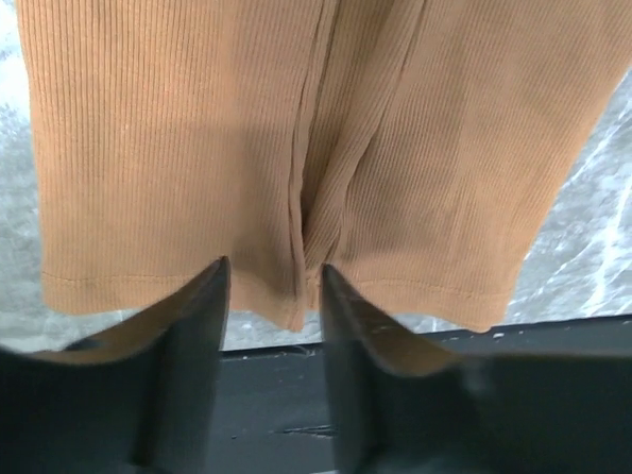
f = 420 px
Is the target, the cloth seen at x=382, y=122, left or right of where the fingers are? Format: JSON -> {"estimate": "right"}
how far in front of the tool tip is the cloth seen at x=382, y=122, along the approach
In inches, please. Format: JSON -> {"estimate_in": 1.6}
